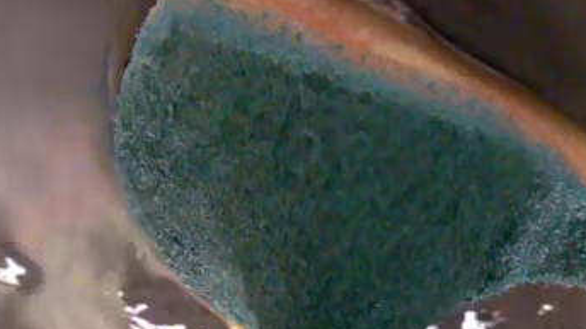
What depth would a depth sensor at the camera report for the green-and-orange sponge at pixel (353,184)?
It's about 70 millimeters away.

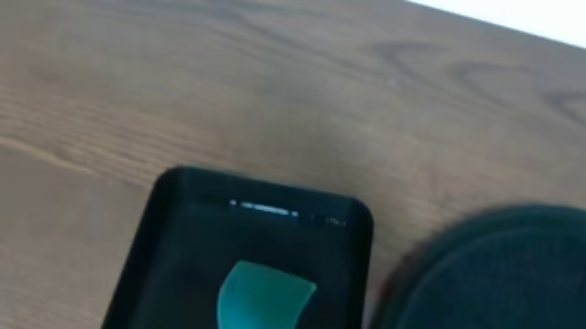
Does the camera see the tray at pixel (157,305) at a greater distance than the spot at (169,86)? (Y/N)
N.

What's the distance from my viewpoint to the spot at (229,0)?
Its depth is about 660 millimeters.

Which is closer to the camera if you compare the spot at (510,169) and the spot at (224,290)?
The nearer one is the spot at (224,290).

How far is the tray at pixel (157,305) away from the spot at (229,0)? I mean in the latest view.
About 371 millimeters, straight-line.

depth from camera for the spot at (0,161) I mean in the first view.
That's 92 millimeters.

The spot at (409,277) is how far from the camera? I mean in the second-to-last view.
I'd say 74 millimeters.

